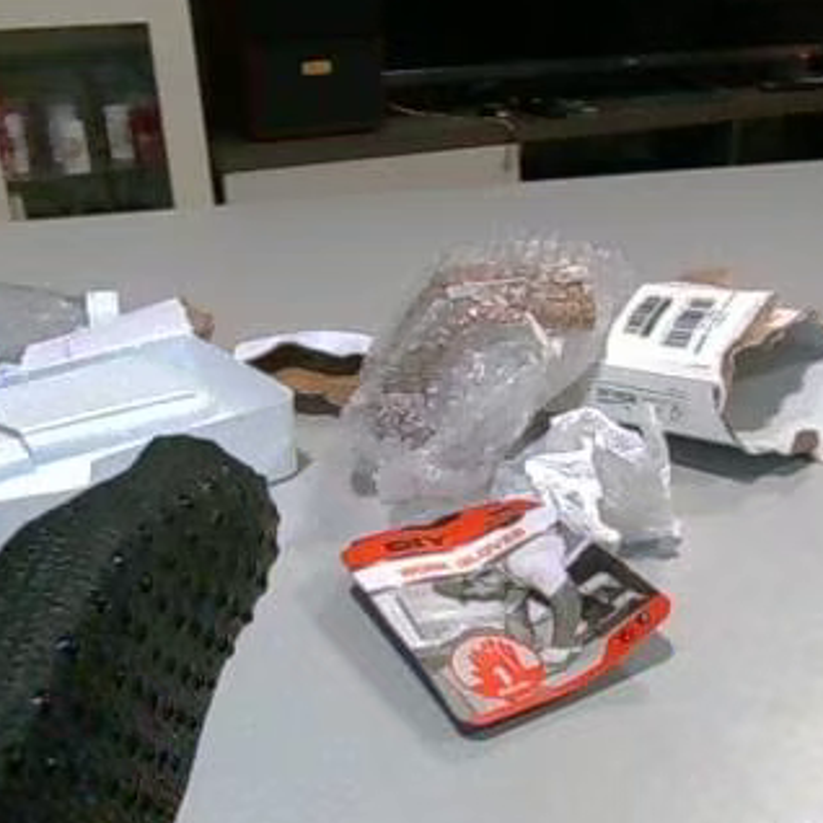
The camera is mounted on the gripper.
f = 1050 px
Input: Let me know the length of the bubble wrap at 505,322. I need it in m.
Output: 0.120 m.
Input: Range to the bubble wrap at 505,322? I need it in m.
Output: 0.372 m.
